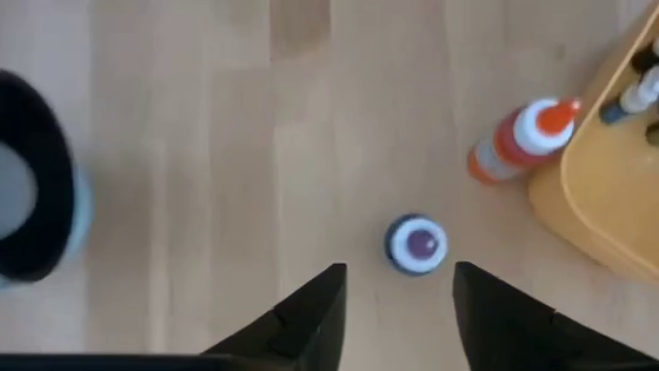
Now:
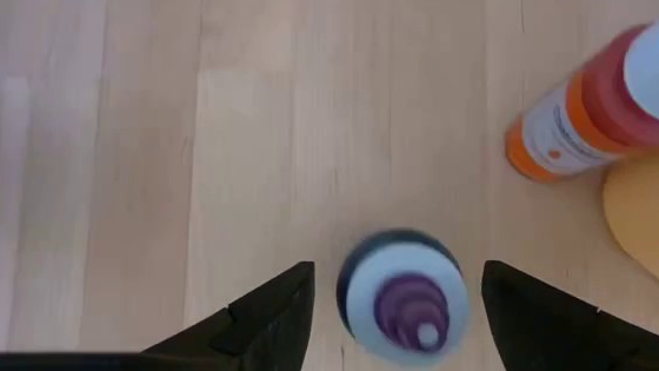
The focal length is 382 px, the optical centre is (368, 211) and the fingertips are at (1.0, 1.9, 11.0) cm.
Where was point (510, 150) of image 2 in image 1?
[470, 165]
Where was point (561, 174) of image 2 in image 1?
[498, 180]
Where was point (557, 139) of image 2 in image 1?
[492, 160]
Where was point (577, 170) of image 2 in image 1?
[505, 177]
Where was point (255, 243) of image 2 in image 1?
[319, 232]
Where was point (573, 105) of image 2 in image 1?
[496, 144]
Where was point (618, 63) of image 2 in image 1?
[511, 126]
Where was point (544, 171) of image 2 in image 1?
[489, 178]
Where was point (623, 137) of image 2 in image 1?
[519, 161]
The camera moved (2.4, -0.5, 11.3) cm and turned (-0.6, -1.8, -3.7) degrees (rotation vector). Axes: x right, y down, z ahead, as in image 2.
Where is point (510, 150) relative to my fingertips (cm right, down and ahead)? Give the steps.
Match in image 1: (470, 165)
Lens distortion: small
With the camera's turn undone = (470, 165) rotated by (0.6, 1.8, 3.7) degrees = (486, 168)
Disparity in x = 486 - 510 = -24 px
Pixels from centre = 486 - 368 = 118 px
Depth = (focal length * move right - pixels from centre * move ahead) / disparity = (382 * 2.4 - 118 * 11.3) / (-24) = (916.8 - 1333.4) / (-24) = -416.6 / (-24) = 17.4 cm
Right of the camera = (x - centre x) * depth / focal length = (510 - 368) * 17.4 / 382 = 6.5 cm
Down from the camera = (y - centre y) * depth / focal length = (150 - 211) * 17.4 / 382 = -2.8 cm
From the fingertips = (right, down, depth) - fingertips = (6.5, -2.8, 17.4) - (1.0, 1.9, 11.0) = (5.5, -4.7, 6.4) cm
Would closing now pinch that exact spot? no
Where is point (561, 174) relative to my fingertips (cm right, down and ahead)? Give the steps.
Match in image 1: (498, 180)
Lens distortion: small
With the camera's turn undone = (498, 180) rotated by (0.6, 1.8, 3.7) degrees = (514, 185)
Disparity in x = 514 - 561 = -47 px
Pixels from centre = 514 - 368 = 146 px
Depth = (focal length * move right - pixels from centre * move ahead) / disparity = (382 * 2.4 - 146 * 11.3) / (-47) = (916.8 - 1649.8) / (-47) = -733 / (-47) = 15.6 cm
Right of the camera = (x - centre x) * depth / focal length = (561 - 368) * 15.6 / 382 = 7.9 cm
Down from the camera = (y - centre y) * depth / focal length = (174 - 211) * 15.6 / 382 = -1.5 cm
From the fingertips = (right, down, depth) - fingertips = (7.9, -1.5, 15.6) - (1.0, 1.9, 11.0) = (6.9, -3.4, 4.6) cm
Would closing now pinch that exact spot? no
